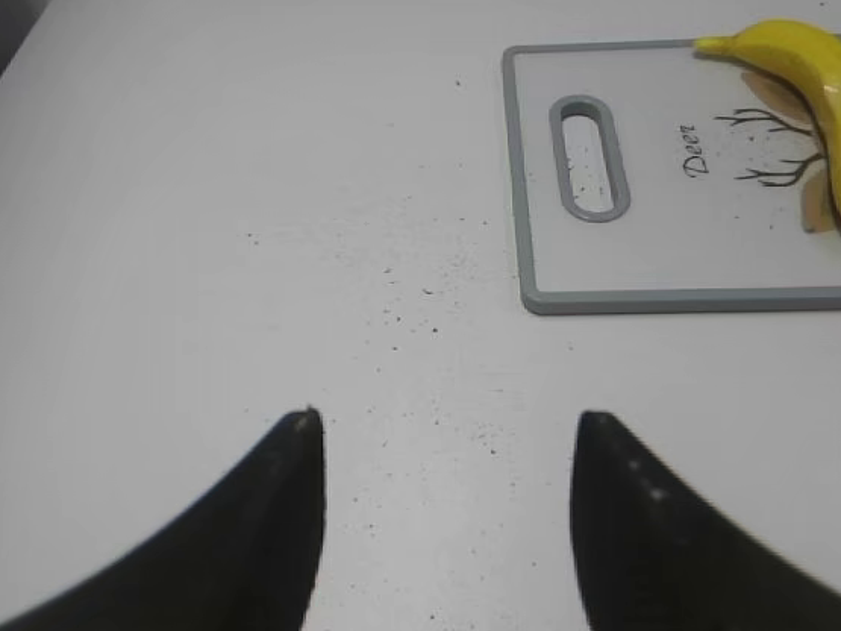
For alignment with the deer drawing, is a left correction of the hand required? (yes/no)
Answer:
no
